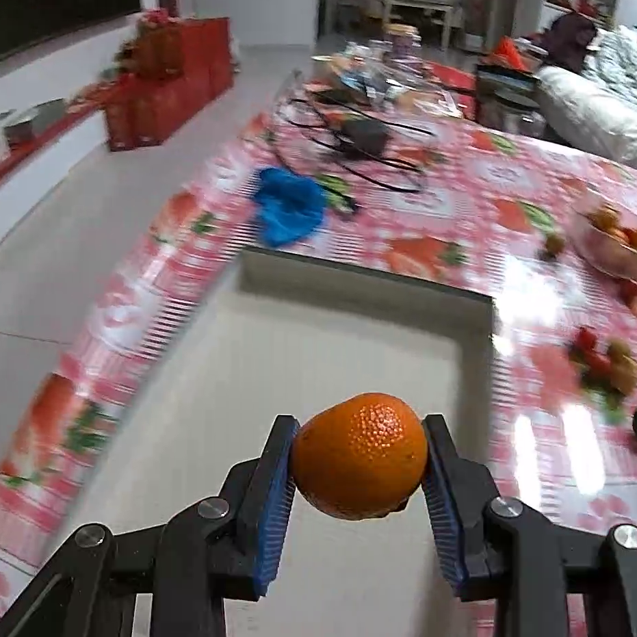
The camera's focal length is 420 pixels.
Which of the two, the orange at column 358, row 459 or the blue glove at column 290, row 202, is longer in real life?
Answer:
The blue glove.
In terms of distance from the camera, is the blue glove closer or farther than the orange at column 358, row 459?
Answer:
Farther.
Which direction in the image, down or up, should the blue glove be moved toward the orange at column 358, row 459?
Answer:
Down.
